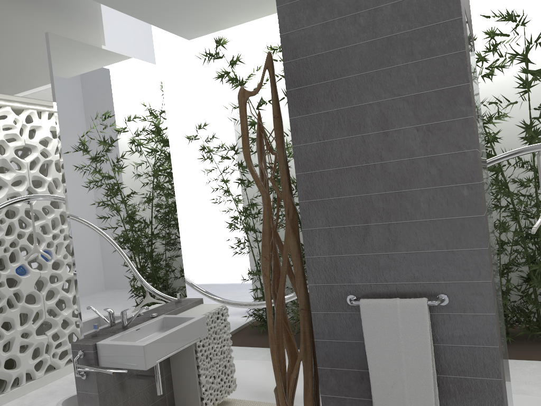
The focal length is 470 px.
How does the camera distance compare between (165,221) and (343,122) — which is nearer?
(343,122)

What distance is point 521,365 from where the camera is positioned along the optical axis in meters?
4.29

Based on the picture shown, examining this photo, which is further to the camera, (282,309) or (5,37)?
(5,37)

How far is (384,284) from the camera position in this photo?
2.08 meters

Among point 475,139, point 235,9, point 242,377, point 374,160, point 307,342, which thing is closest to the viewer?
point 475,139

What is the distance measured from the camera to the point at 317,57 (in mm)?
2156

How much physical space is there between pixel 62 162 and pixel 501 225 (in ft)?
13.5

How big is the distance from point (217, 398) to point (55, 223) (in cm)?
325

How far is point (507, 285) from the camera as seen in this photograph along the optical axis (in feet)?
16.3

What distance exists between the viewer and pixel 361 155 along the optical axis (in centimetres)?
209

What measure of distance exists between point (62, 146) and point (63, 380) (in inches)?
135

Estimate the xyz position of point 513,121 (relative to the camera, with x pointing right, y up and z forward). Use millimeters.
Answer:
(2824, 943, 5451)

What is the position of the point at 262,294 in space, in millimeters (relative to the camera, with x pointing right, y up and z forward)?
(-113, -1261, 6483)

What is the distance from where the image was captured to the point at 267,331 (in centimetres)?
648

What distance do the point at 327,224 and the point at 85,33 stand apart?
483cm

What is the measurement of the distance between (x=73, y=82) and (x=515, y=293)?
5.21m

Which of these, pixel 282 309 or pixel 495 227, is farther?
pixel 495 227

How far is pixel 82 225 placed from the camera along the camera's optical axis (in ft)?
10.1

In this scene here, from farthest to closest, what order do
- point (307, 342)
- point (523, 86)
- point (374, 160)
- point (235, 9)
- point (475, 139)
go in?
point (235, 9) → point (523, 86) → point (307, 342) → point (374, 160) → point (475, 139)

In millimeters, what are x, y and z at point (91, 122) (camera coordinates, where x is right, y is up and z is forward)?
(-1243, 558, 3246)

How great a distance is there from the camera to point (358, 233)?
2119mm

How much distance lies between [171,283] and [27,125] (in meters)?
2.89

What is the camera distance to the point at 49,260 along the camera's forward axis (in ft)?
17.9
